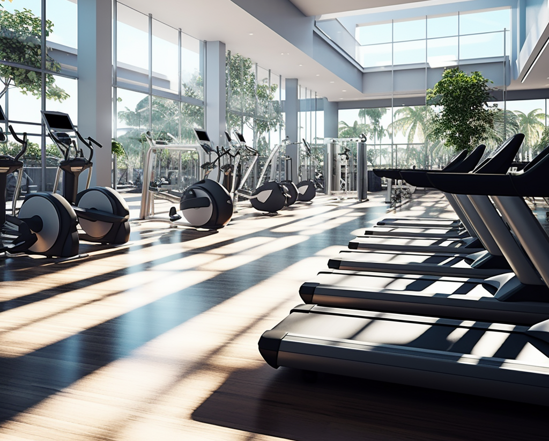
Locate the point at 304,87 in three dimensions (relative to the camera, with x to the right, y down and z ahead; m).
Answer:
(0.96, -4.30, 16.81)

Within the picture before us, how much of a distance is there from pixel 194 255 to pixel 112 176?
4429 millimetres

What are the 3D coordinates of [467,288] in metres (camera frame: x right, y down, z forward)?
(1.00, 0.35, 2.71)

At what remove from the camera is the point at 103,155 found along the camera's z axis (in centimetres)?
764

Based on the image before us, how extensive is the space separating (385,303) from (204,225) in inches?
157

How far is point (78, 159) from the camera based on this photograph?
5203 millimetres

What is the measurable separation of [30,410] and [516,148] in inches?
77.7

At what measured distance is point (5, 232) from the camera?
421cm

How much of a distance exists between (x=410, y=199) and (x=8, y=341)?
11.7 m

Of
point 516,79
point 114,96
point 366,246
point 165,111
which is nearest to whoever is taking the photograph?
point 366,246

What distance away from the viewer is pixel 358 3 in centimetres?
1081

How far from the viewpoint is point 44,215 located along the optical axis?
14.0 ft

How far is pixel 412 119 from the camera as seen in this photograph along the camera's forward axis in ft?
60.1

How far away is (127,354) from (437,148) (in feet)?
56.5

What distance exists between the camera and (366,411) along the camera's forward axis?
168 cm

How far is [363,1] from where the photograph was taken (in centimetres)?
1069

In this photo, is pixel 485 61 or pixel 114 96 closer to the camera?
pixel 114 96

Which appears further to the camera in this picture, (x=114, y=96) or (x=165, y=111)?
(x=165, y=111)

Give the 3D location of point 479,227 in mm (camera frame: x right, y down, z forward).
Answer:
(1256, 44, 3189)

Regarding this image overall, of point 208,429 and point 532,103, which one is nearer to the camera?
point 208,429

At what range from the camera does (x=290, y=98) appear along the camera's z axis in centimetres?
1530

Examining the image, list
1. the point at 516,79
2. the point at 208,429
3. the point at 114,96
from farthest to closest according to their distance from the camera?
the point at 516,79, the point at 114,96, the point at 208,429

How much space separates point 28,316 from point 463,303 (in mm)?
2203
